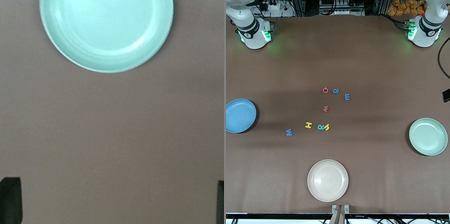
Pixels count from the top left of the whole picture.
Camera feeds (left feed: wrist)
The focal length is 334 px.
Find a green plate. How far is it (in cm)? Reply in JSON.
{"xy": [107, 4], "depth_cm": 52.2}
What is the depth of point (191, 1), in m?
0.523
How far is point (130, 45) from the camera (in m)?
0.536
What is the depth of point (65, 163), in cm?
60.0
